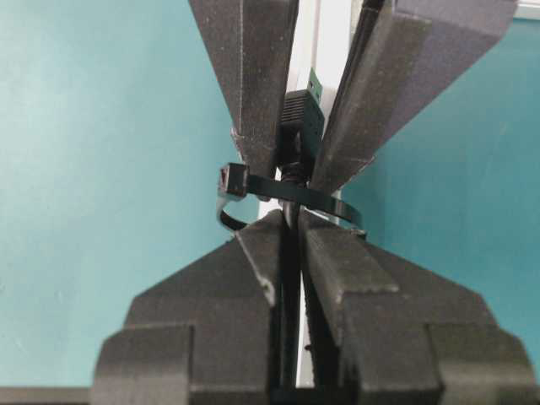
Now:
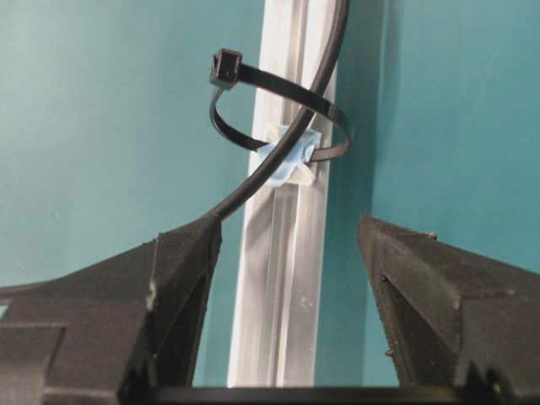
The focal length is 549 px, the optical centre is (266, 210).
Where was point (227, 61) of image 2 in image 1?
[235, 176]
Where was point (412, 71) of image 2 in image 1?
[416, 141]
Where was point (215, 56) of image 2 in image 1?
[222, 170]
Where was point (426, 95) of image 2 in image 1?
[431, 165]
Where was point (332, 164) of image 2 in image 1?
hidden
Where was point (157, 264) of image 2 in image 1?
on the gripper
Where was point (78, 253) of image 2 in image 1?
[79, 332]
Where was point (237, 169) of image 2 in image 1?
hidden
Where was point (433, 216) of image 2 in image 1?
hidden
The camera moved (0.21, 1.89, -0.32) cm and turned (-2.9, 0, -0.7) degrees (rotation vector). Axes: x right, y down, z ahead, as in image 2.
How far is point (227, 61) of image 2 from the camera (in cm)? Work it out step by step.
In image 1: (235, 176)
Lens distortion: small
Corrected for the turn = (235, 176) rotated by (2.9, 0, 0.7) degrees = (235, 148)
Shift in y = 148 - 61 = 87 px
Pixels from centre = 148 - 210 = -62 px
Depth = (focal length · move down - pixels from centre · move ahead) / shift = (549 · 1.89 - (-62) · (-0.32)) / 87 = (1037.61 - 19.84) / 87 = 1017.77 / 87 = 11.7 cm
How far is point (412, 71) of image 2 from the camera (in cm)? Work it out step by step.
In image 1: (416, 141)
Lens distortion: small
Corrected for the turn = (416, 141) rotated by (2.9, 0, 0.7) degrees = (418, 114)
Shift in y = 114 - 71 = 43 px
Pixels from centre = 114 - 210 = -96 px
Depth = (focal length · move down - pixels from centre · move ahead) / shift = (549 · 1.89 - (-96) · (-0.32)) / 43 = (1037.61 - 30.72) / 43 = 1006.89 / 43 = 23.4 cm
